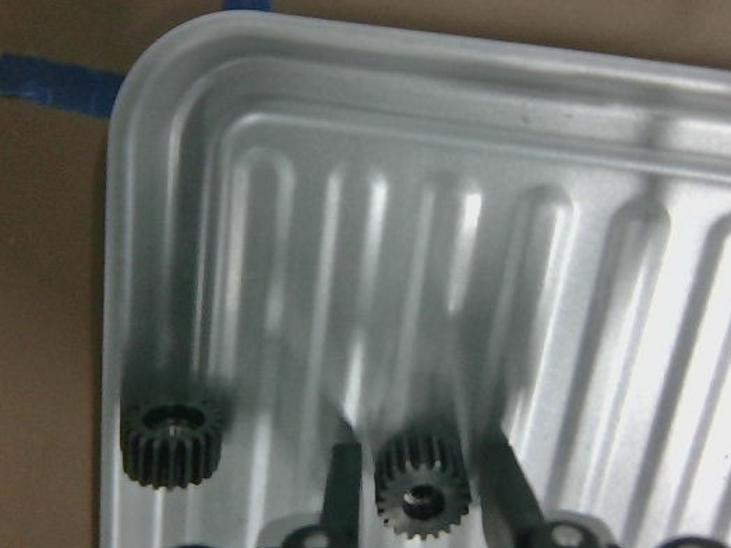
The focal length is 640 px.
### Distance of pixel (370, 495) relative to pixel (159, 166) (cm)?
9.2

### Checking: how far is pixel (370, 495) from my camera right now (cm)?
16.0

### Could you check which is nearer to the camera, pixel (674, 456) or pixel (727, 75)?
pixel (727, 75)

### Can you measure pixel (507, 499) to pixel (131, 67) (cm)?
12.0

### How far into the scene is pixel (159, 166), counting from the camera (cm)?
13.6

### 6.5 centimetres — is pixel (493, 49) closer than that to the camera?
no

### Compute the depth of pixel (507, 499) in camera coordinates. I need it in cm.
13.2

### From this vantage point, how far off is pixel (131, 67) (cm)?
13.7

